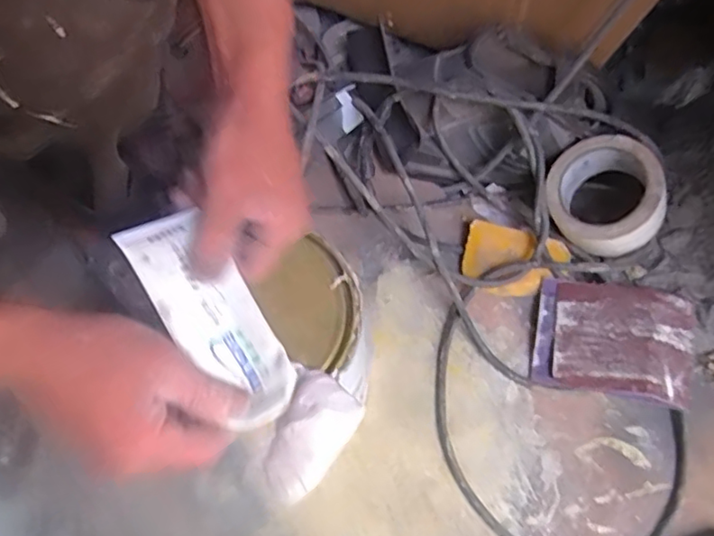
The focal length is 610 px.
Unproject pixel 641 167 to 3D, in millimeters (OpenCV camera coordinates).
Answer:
(262, -92, 548)

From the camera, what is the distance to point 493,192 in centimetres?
63.1

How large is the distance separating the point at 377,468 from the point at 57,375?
0.310m

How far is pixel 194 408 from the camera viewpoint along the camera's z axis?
1.028ft

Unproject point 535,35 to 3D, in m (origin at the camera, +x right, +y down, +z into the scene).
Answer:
(0.171, -0.223, 0.576)

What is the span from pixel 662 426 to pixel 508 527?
0.545 ft

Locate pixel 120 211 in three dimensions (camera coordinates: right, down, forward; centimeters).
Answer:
(-23.0, -5.5, 59.7)

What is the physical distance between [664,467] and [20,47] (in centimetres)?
55.0

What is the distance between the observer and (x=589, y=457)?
52.3 cm

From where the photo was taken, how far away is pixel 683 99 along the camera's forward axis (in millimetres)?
612

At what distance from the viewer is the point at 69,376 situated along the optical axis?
0.947 ft

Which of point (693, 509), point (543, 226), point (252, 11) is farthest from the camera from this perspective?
point (543, 226)

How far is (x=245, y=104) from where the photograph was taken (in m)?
0.352

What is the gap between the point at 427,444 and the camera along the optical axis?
0.531 meters

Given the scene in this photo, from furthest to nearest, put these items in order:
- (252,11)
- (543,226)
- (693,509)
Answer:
(543,226)
(693,509)
(252,11)

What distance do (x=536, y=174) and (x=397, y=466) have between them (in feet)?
1.002

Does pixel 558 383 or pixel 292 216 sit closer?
pixel 292 216

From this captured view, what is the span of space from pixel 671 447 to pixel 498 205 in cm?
27.9

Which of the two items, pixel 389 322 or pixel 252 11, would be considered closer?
pixel 252 11

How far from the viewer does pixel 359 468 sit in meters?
0.525

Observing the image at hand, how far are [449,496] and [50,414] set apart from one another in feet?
1.107

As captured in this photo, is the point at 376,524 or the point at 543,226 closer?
the point at 376,524

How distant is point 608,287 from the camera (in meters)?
0.570
